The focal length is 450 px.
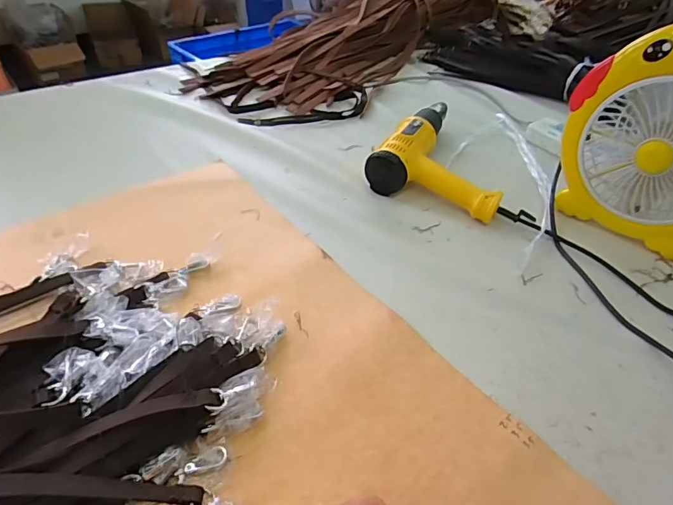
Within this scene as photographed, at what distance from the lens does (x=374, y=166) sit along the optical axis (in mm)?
676

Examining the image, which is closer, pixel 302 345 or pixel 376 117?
pixel 302 345

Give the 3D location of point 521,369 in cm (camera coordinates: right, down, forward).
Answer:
(19.2, 12.2, 46.1)

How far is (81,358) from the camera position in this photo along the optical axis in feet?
1.461

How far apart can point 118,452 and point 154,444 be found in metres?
0.026

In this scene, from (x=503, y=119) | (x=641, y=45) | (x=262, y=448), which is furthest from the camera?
(x=503, y=119)

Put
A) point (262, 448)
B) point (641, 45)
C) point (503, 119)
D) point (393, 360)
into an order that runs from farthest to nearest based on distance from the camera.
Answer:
1. point (503, 119)
2. point (641, 45)
3. point (393, 360)
4. point (262, 448)

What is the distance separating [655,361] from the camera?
1.519 feet

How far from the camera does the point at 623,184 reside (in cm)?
59.3

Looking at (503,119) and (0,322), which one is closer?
(0,322)

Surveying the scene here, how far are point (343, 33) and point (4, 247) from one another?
768 millimetres

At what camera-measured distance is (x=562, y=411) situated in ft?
1.396

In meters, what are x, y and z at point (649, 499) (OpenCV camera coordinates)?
(0.264, 0.208, 0.368)

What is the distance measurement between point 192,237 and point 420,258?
0.306m

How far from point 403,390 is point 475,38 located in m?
0.963

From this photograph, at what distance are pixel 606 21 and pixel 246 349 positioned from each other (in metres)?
1.402

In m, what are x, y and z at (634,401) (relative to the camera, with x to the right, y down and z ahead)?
(0.294, 0.146, 0.431)

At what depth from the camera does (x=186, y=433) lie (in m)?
0.387

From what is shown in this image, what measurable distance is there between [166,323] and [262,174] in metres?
0.322

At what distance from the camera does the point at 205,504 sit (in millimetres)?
355

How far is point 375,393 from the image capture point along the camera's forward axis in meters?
0.434

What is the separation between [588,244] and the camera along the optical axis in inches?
23.43
